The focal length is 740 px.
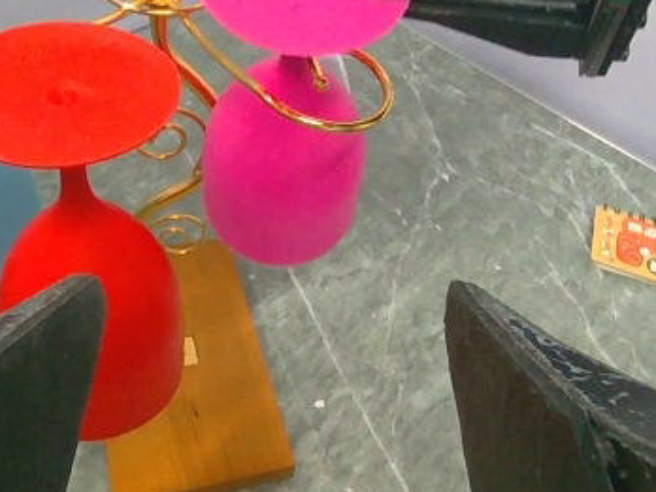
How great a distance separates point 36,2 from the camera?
757 mm

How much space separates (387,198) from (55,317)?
60.9cm

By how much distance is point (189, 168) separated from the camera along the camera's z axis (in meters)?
0.710

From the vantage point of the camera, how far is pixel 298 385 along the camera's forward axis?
1.853 feet

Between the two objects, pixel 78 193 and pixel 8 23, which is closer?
pixel 78 193

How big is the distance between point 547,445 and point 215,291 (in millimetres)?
509

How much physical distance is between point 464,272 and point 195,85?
1.192ft

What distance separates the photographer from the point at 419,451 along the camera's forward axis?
0.541 metres

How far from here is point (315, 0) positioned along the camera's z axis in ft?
0.795

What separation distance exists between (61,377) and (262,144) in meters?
0.204

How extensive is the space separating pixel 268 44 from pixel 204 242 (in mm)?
407

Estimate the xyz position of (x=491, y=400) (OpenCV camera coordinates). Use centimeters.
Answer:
(2.6, 2.5, 12.1)

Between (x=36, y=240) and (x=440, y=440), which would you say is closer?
(x=36, y=240)

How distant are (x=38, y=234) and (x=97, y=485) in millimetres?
274

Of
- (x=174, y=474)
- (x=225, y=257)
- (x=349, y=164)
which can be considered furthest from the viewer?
(x=225, y=257)

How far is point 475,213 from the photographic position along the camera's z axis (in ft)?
2.366

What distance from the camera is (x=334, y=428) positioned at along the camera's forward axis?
544 mm

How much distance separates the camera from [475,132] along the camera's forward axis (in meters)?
0.811

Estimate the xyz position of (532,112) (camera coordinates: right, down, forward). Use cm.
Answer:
(23.6, -15.5, 85.5)

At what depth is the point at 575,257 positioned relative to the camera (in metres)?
0.698

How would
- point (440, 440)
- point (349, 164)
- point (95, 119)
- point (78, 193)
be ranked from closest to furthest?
point (95, 119) < point (78, 193) < point (349, 164) < point (440, 440)

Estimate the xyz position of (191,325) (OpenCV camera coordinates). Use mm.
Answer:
(-104, 60, 563)

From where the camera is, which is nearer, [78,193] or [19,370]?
[19,370]
